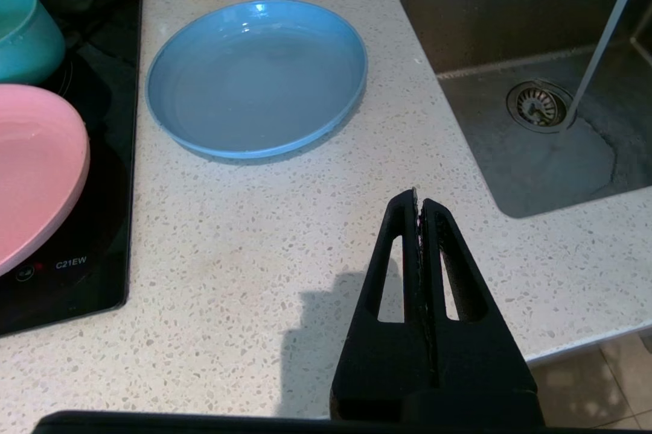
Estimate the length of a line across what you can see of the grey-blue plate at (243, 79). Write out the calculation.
Real size ≈ 19.8 cm
Opposite edges: (147, 79), (365, 79)
Size in the image = 365 - 147 = 218 px
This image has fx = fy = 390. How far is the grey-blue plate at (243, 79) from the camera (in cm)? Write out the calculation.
Depth = focal length * real size / size in the image = 390 * 19.8 / 218 = 35.4 cm
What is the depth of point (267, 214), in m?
0.321
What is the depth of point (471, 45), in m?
0.648
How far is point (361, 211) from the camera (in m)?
0.319
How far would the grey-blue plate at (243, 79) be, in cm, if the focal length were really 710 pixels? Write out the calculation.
Depth = focal length * real size / size in the image = 710 * 19.8 / 218 = 64.5 cm
